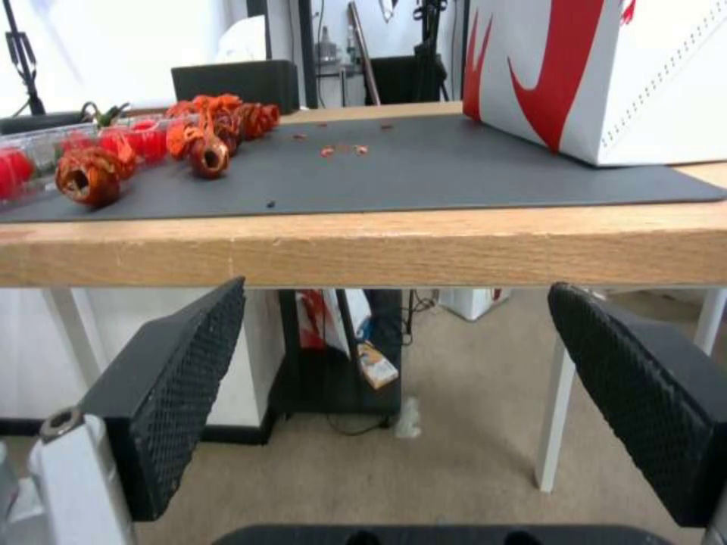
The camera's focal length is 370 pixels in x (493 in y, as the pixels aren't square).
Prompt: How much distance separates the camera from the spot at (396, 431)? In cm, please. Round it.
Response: 115 centimeters

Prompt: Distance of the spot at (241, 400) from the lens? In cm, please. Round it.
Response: 113 centimeters

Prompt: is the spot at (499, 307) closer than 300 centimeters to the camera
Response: yes

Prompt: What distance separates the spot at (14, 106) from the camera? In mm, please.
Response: 874 millimeters

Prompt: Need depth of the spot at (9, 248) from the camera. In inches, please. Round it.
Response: 8 inches

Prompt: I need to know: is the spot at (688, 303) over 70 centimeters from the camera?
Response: yes

